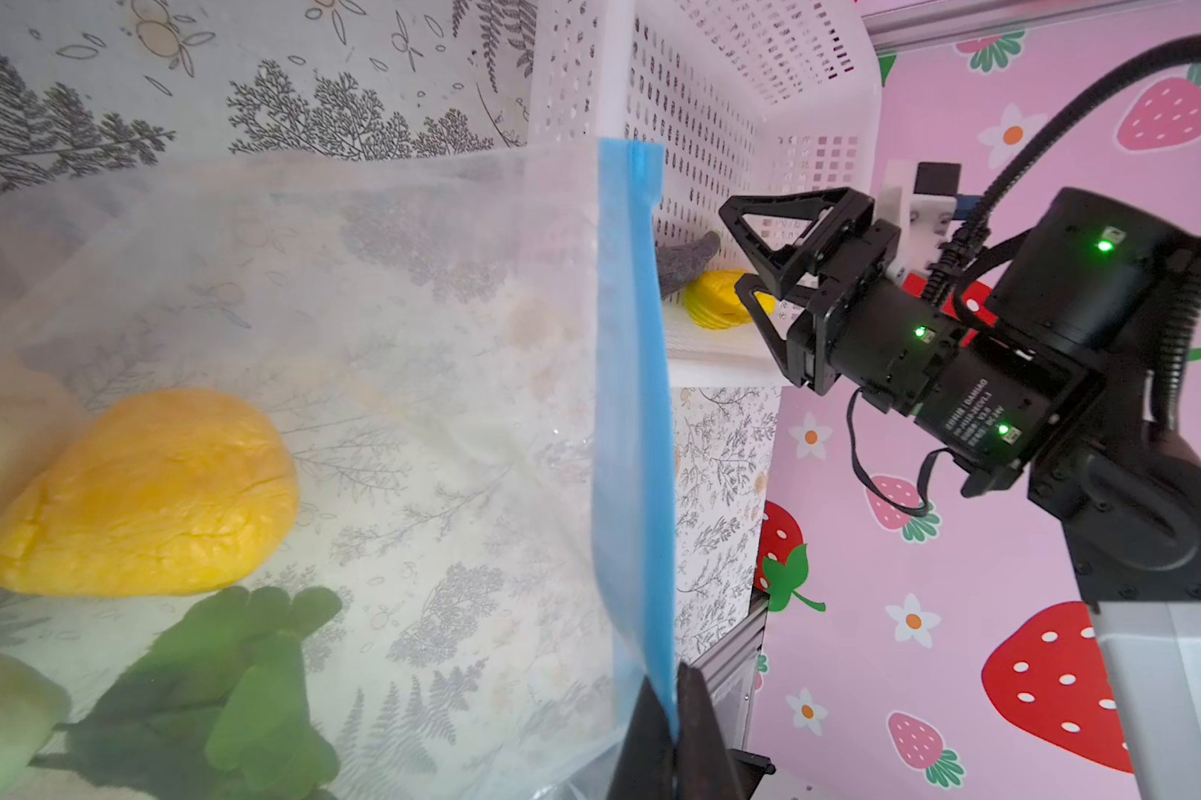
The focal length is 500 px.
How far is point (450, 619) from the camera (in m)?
0.309
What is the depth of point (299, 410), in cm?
22.5
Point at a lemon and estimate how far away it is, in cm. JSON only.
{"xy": [163, 505], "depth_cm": 17.9}
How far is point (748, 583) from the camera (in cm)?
69.3
